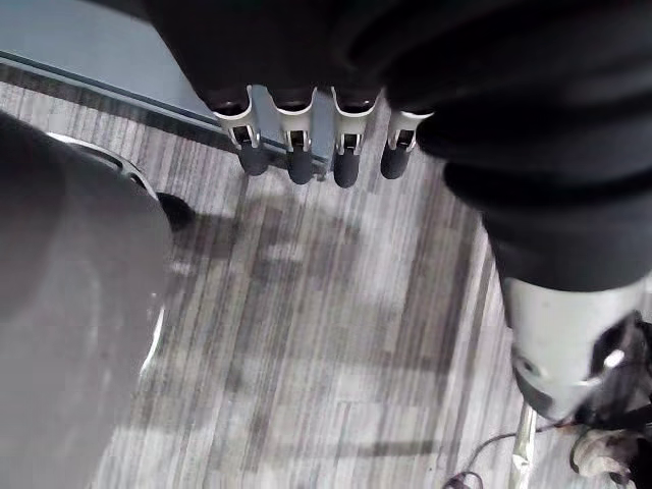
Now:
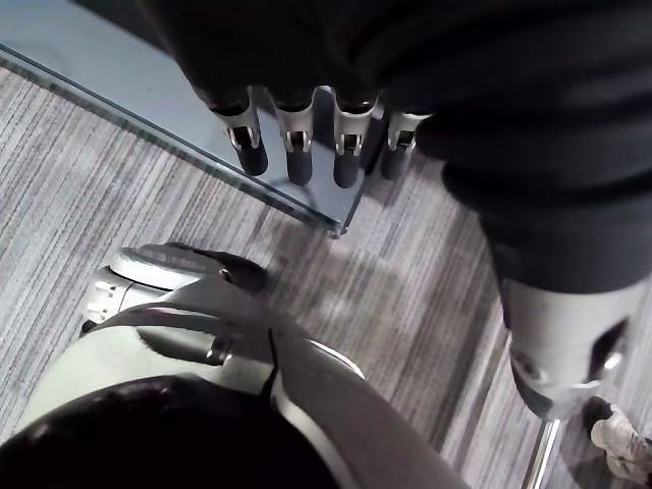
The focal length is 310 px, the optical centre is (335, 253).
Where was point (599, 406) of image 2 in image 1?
hidden
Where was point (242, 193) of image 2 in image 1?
[221, 151]
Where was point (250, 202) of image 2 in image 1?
[229, 160]
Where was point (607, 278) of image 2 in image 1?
on the gripper
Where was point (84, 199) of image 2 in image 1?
hidden
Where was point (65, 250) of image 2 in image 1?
hidden
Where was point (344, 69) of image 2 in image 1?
on the gripper
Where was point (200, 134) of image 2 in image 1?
[169, 90]
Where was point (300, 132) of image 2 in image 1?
on the gripper
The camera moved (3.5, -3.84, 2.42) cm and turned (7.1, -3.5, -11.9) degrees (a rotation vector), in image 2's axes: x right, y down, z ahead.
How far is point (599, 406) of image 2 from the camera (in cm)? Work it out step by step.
Match in image 1: hidden, so can't triangulate
Estimated depth ≈ 75.5 cm
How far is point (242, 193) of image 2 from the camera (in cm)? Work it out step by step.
Match in image 1: (221, 151)
Lens distortion: small
Corrected for the turn = (221, 151) rotated by (-7.1, 3.5, 11.9) degrees = (264, 175)
Disparity in x = 264 − 242 = 22 px
Pixels from centre = 264 − 335 = -71 px
Depth = (focal length × move right − pixels from centre × move ahead) / disparity = (310 × 3.5 − (-71) × 2.42) / 22 = (1085 − (-171.82)) / 22 = 1256.82 / 22 = 57.1 cm
